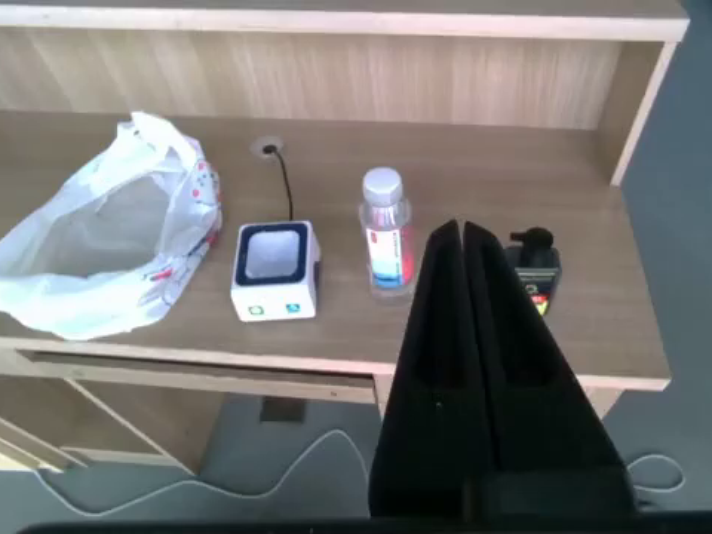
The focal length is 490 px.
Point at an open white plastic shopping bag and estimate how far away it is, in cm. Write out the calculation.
Location: (94, 245)
Opposite edges: (30, 327), (206, 159)
Size in pixels = sqrt((206 - 30)**2 + (327 - 159)**2) = 243 px
Real size ~ 30.7 cm
Depth = focal length * real size / size in pixels = 490 * 30.7 / 243 = 61.9 cm
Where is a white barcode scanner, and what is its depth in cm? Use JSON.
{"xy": [275, 272], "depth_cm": 58.9}
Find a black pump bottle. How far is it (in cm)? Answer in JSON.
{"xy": [540, 278], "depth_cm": 55.6}
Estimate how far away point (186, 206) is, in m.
0.693
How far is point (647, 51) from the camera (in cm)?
63.5
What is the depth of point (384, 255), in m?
0.550
